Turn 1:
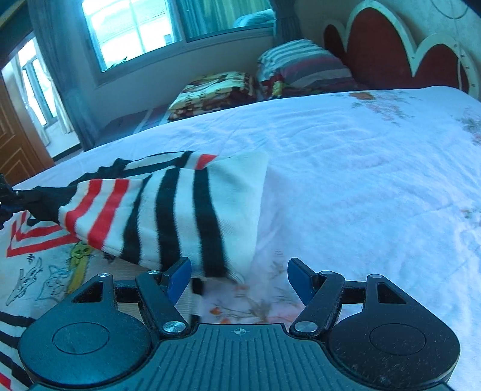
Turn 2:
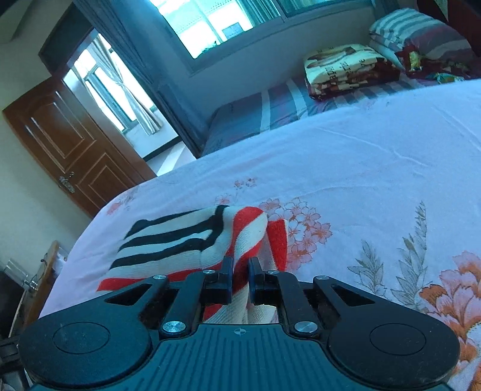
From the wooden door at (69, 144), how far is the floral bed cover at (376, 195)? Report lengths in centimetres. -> 228.8 cm
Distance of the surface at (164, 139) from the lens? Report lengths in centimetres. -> 352.2 cm
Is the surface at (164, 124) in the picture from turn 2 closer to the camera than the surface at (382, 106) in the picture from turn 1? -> No
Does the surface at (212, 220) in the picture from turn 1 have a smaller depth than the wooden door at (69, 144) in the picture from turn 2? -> Yes
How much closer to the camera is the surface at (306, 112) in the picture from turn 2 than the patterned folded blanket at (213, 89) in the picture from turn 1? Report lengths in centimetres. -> 14.6 cm
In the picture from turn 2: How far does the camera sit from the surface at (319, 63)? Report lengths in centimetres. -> 104.1 cm
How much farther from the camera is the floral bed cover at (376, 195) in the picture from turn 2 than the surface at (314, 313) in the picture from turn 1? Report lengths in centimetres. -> 12.6 cm
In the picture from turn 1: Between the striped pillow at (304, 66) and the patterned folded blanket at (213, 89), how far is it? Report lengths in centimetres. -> 52.3 cm
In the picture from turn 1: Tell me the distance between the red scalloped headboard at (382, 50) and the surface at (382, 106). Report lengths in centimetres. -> 93.8 cm
